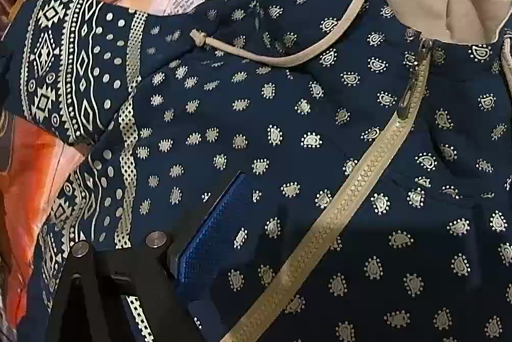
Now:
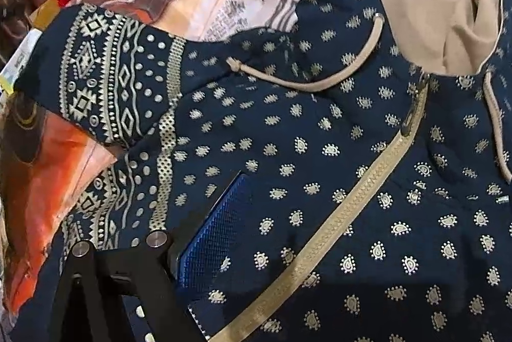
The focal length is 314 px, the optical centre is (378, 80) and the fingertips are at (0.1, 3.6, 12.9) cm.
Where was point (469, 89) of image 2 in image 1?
[486, 61]
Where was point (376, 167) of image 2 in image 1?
[368, 160]
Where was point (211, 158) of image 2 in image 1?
[175, 153]
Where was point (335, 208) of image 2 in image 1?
[320, 214]
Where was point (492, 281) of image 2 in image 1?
[511, 298]
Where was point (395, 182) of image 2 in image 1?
[392, 180]
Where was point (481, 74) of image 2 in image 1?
[499, 42]
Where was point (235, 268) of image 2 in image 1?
[216, 282]
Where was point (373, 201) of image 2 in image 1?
[365, 205]
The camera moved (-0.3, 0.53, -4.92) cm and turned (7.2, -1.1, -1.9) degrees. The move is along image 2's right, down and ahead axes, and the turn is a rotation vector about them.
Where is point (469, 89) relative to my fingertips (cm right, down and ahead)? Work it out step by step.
Match in image 1: (486, 61)
Lens distortion: small
Without the rotation = (486, 61) rotated by (-7.2, 1.1, 1.9) degrees = (493, 104)
Disparity in x = 493 - 469 = 24 px
Pixels from centre = 493 - 378 = 115 px
Depth = (focal length · move right - pixels from centre · move ahead) / disparity = (314 · (-0.3) - 115 · (-4.92)) / 24 = (-94.2 - (-565.8)) / 24 = 471.6 / 24 = 19.7 cm
Right of the camera ≈ 5.9 cm
Down from the camera ≈ 0.6 cm
Offset = (right, down, depth) - fingertips = (5.9, 0.6, 19.7) - (0.1, 3.6, 12.9) = (5.8, -3.0, 6.8) cm
Would the fingertips close on that exact spot? no
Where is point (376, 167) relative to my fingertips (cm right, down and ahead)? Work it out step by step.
Match in image 1: (368, 160)
Lens distortion: small
Without the rotation = (368, 160) rotated by (-7.2, 1.1, 1.9) degrees = (370, 203)
Disparity in y = 203 - 167 = 36 px
Pixels from centre = 203 - 80 = 123 px
Depth = (focal length · move down - pixels from centre · move ahead) / disparity = (314 · 0.53 - 123 · (-4.92)) / 36 = (166.42 - (-605.16)) / 36 = 771.58 / 36 = 21.4 cm
Right of the camera ≈ -0.2 cm
Down from the camera ≈ 6.1 cm
Offset = (right, down, depth) - fingertips = (-0.2, 6.1, 21.4) - (0.1, 3.6, 12.9) = (-0.3, 2.5, 8.5) cm
Would the fingertips close on that exact spot? no
